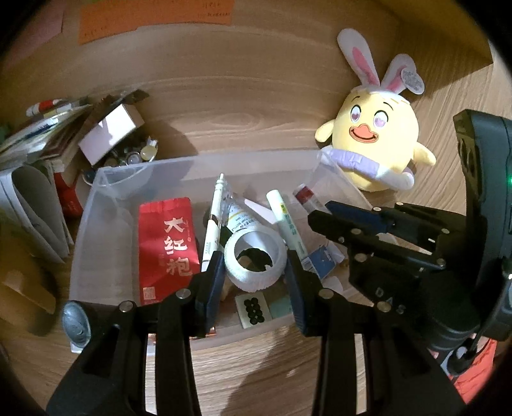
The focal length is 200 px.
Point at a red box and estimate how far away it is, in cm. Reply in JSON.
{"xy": [168, 250], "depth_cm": 15.4}
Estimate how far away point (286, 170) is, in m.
0.232
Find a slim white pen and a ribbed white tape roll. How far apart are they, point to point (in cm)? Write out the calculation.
Slim white pen: at (214, 224), depth ≈ 15.8 cm
Ribbed white tape roll: at (262, 237), depth ≈ 12.2 cm
Difference in the image plane ≈ 3.8 cm
Depth difference = 15.8 - 12.2 = 3.6 cm
Distance = √(difference in the image plane² + depth difference²) = √(3.8² + 3.6²) = 5.2 cm
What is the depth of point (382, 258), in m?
0.093
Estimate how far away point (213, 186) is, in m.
0.210
